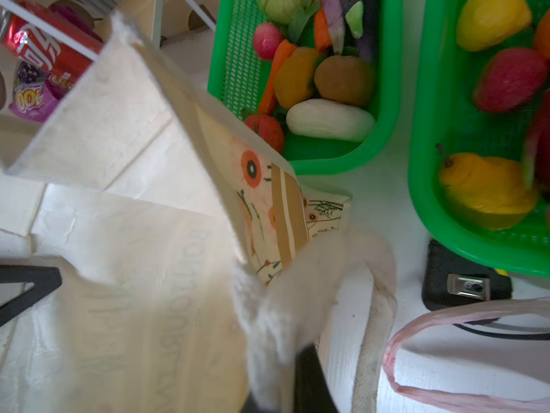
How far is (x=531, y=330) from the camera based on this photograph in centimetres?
20.3

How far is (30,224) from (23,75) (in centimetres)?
37.8

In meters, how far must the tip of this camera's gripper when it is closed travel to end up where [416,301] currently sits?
0.232

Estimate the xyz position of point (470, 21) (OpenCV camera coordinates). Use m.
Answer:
(0.202, -0.179, 0.222)

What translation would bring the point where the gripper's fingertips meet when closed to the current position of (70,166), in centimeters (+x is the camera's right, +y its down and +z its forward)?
(-8.7, -6.3, 0.3)

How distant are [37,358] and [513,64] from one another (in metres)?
0.463

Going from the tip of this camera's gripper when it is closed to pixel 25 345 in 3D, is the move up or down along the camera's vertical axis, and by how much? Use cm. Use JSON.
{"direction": "down", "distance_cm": 5.2}

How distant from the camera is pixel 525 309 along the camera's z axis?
0.591 ft

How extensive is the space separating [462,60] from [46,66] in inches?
19.55

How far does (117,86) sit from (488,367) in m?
0.348

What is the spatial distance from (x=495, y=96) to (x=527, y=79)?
24 mm

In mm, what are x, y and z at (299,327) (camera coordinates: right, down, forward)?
(8, 34, 71)

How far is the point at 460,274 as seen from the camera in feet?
0.708

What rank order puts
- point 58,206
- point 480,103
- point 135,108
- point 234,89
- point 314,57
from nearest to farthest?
point 135,108 → point 58,206 → point 480,103 → point 314,57 → point 234,89

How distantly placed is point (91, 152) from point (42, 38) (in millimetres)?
313

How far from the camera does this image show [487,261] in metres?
0.160

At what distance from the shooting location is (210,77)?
35.4cm

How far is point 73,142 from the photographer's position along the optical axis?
0.088 m

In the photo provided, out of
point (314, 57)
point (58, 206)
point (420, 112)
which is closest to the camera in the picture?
point (58, 206)

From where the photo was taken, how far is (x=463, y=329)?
0.230 metres

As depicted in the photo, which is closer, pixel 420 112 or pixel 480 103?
pixel 420 112

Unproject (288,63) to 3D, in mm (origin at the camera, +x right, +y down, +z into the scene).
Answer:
(21, -193, 328)

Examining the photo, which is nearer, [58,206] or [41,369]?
[58,206]

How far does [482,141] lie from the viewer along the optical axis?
23.3 cm

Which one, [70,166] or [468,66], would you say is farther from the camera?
[468,66]

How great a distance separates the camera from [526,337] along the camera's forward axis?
20.3 centimetres

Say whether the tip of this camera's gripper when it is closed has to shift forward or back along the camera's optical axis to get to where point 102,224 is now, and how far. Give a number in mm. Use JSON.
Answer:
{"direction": "forward", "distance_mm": 92}
